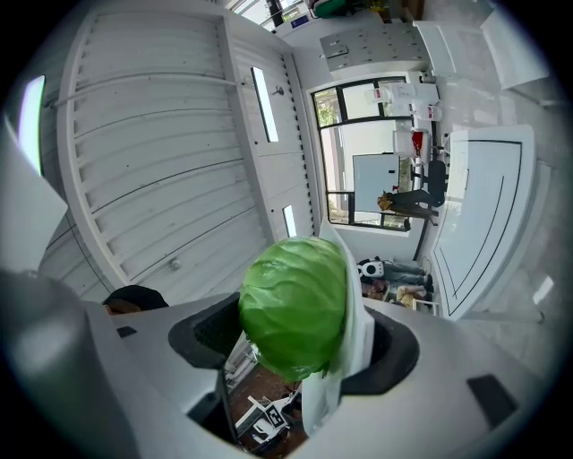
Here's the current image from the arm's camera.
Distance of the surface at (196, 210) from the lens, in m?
1.37
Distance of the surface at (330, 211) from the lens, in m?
3.90
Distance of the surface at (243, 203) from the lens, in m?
1.89
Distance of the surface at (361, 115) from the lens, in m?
2.25
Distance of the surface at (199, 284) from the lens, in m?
1.45
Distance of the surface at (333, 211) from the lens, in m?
3.86
